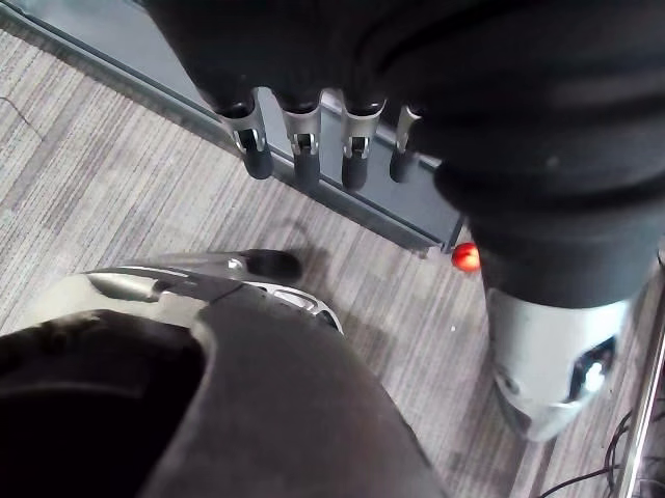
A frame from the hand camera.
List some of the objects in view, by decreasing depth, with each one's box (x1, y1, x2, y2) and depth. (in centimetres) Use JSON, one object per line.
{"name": "red ball", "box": [452, 242, 480, 273], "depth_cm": 61.5}
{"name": "gray platform", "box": [0, 0, 461, 250], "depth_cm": 42.4}

